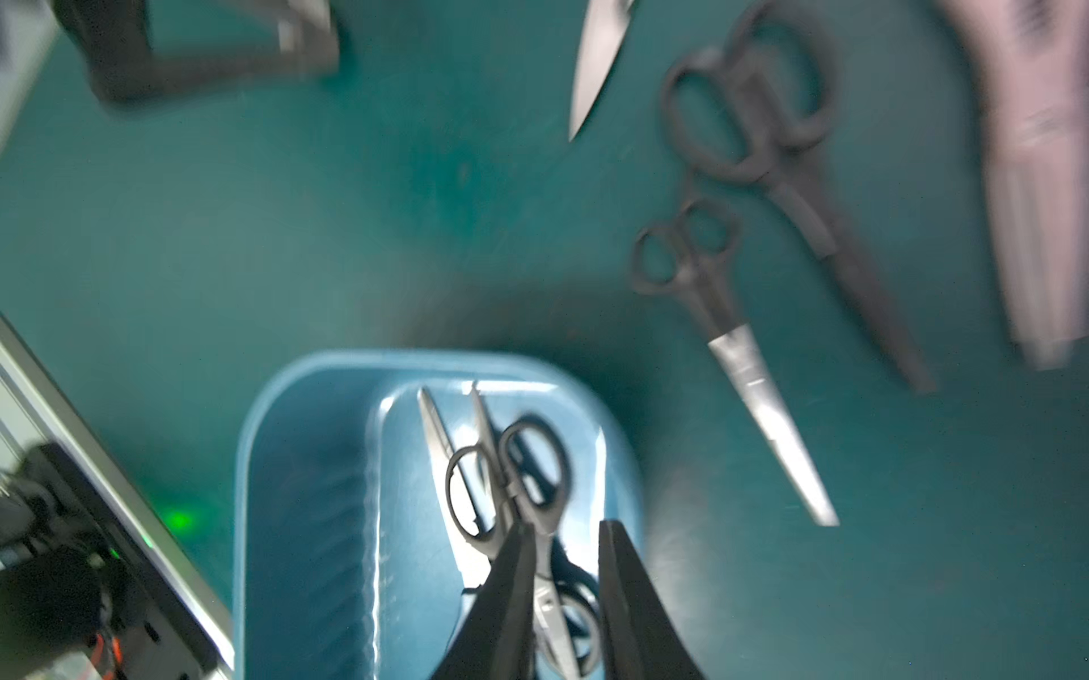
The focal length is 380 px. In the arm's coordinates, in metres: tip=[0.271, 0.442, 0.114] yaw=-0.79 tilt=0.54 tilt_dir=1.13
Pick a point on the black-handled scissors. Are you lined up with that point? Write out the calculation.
Black-handled scissors: at (780, 166)
Going straight down, the gripper lands at: (591, 449)
Offset right in the picture ≈ 0.086 m
Offset up in the picture ≈ 0.127 m
Picture right, in the arm's axes = (cos(yaw), sin(yaw)) = (cos(-0.79), sin(-0.79)) = (0.704, -0.710)
Picture up, in the arm's axes = (-sin(yaw), cos(yaw)) = (0.710, 0.704)
Move = offset right × picture right + offset up × picture up = 0.086 × (0.704, -0.710) + 0.127 × (0.710, 0.704) = (0.151, 0.028) m
Target = tip + move = (0.271, 0.442) + (0.151, 0.028) = (0.422, 0.470) m
Distance to move = √(0.151² + 0.028²) = 0.154 m
Lined up (within 0.02 m)? 0.154 ≥ 0.02, so no
